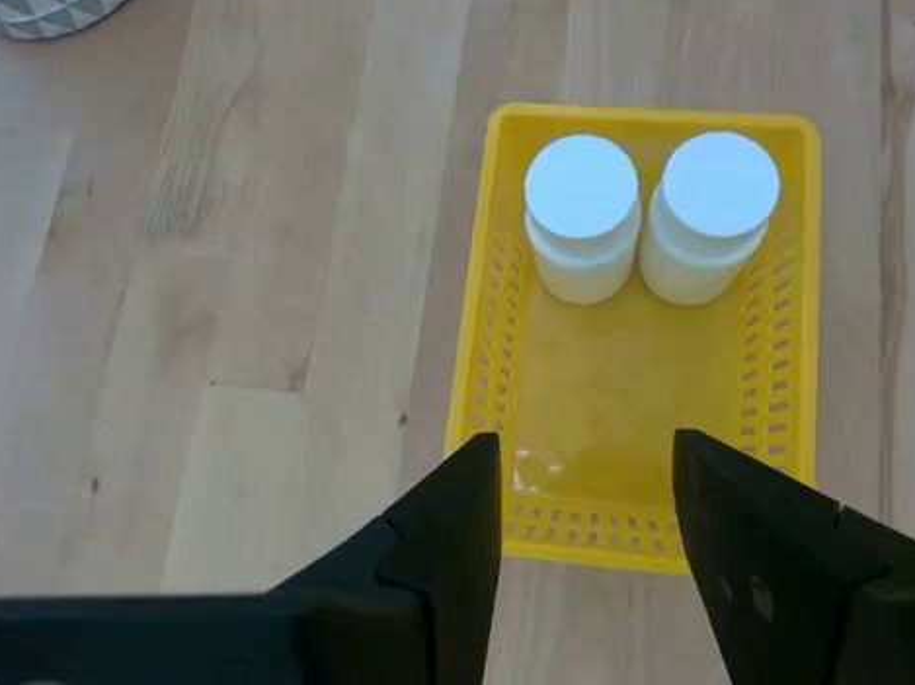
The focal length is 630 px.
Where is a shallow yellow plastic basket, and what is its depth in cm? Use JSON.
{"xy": [582, 379], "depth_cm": 25.9}
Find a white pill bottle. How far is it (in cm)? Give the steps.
Pixel: (716, 194)
Edges: (654, 195), (759, 242)
Size in the image = sqrt((759 - 654)^2 + (242 - 195)^2) = 115 px
Real size ≈ 3.6 cm
Distance = focal length * real size / size in the image = 630 * 3.6 / 115 = 19.7 cm
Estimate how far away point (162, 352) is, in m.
0.279
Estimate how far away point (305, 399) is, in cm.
26.8
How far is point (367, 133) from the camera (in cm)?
29.2
